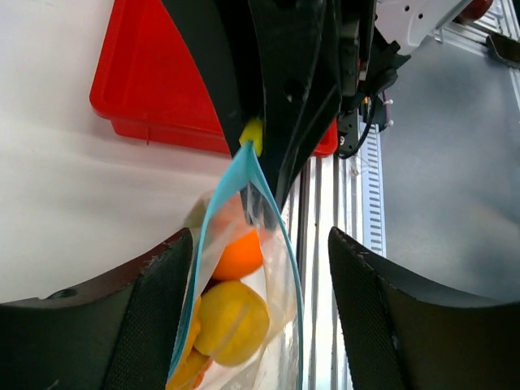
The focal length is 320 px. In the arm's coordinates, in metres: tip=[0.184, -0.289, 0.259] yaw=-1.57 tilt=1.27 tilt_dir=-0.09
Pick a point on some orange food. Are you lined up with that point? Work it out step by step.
Orange food: at (240, 259)
Going straight down, the gripper lands at: (215, 274)
Offset right in the picture ≈ 0.019 m
Offset up in the picture ≈ 0.011 m
Picture right, in the arm's axes = (cos(yaw), sin(yaw)) = (cos(-1.57), sin(-1.57)) = (0.001, -1.000)
Picture up, in the arm's axes = (-sin(yaw), cos(yaw)) = (1.000, 0.001)
Move = offset right × picture right + offset up × picture up = 0.019 × (0.001, -1.000) + 0.011 × (1.000, 0.001) = (0.011, -0.019) m
Target = tip + move = (0.184, -0.289) + (0.011, -0.019) = (0.195, -0.308) m
Length of the move = √(0.011² + (-0.019)²) = 0.022 m
Lined up (within 0.02 m)? 0.022 ≥ 0.02, so no
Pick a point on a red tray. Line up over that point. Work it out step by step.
Red tray: at (149, 88)
Going straight down, the gripper lands at: (215, 274)
Offset right in the picture ≈ -0.089 m
Offset up in the picture ≈ 0.262 m
Picture right, in the arm's axes = (cos(yaw), sin(yaw)) = (cos(-1.57), sin(-1.57)) = (0.001, -1.000)
Picture up, in the arm's axes = (-sin(yaw), cos(yaw)) = (1.000, 0.001)
Move = offset right × picture right + offset up × picture up = -0.089 × (0.001, -1.000) + 0.262 × (1.000, 0.001) = (0.262, 0.089) m
Target = tip + move = (0.184, -0.289) + (0.262, 0.089) = (0.446, -0.200) m
Length of the move = √(0.262² + 0.089²) = 0.277 m
Lined up before moving (within 0.02 m)? 0.277 ≥ 0.02, so no
